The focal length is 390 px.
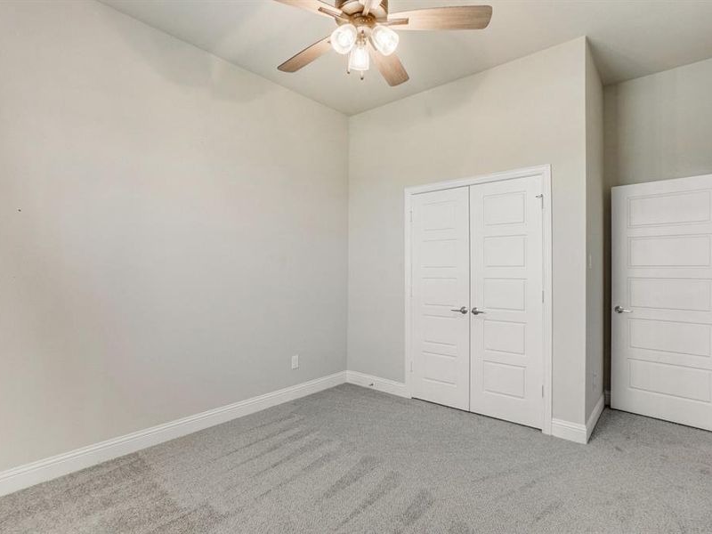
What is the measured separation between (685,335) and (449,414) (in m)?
2.12

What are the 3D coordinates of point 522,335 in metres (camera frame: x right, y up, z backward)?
(1.43, -0.58, -3.27)

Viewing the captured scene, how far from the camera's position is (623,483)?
92.7 inches

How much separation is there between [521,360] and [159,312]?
116 inches

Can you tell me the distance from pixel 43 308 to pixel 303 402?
2.25m

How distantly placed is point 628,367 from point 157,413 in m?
4.05

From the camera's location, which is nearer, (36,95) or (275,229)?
(36,95)

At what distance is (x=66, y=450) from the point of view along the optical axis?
8.35 feet

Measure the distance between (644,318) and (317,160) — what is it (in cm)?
352

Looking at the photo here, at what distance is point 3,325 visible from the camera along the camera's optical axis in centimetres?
233

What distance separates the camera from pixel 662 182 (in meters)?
3.32

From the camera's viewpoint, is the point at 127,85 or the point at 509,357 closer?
the point at 127,85

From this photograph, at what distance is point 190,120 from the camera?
318cm

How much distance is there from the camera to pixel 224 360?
11.2 ft

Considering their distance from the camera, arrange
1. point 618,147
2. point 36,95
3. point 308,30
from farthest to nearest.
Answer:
1. point 618,147
2. point 308,30
3. point 36,95

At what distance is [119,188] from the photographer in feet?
9.20

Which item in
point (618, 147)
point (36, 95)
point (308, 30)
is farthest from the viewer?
point (618, 147)

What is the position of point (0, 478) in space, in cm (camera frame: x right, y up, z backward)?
(-206, -122, -231)

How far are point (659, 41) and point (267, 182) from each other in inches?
137

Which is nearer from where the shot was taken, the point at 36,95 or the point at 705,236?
the point at 36,95

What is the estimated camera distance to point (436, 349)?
3831 millimetres

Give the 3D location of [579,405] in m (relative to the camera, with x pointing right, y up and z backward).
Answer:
(1.73, -1.07, -2.95)

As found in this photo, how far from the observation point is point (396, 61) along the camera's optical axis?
2377mm
